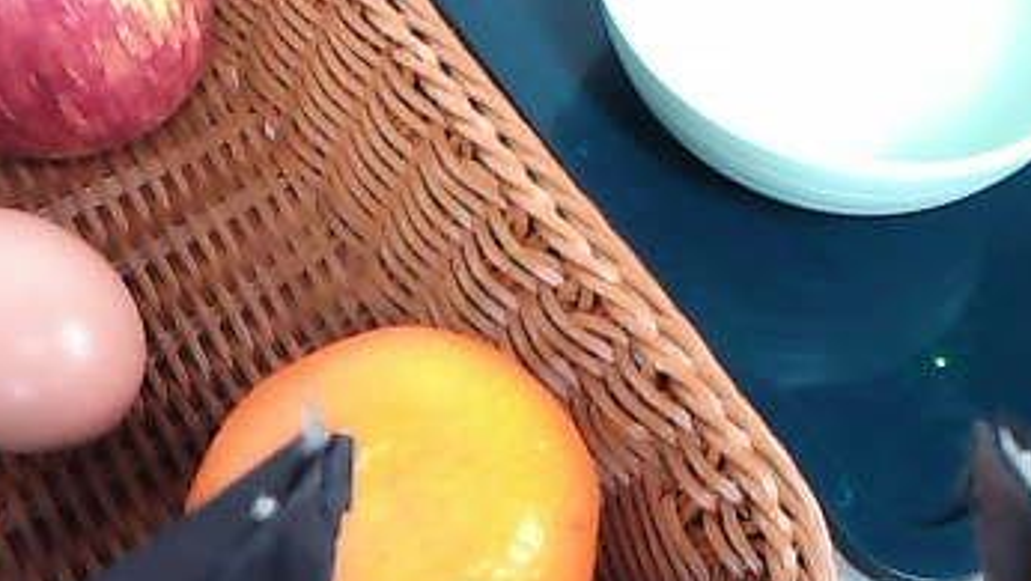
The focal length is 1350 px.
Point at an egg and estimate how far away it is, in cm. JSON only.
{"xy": [10, 320], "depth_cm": 26.7}
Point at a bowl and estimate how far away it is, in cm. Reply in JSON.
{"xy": [862, 43], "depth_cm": 39.1}
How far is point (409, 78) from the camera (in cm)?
30.5
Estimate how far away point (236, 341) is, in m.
0.316
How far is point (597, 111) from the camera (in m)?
0.375
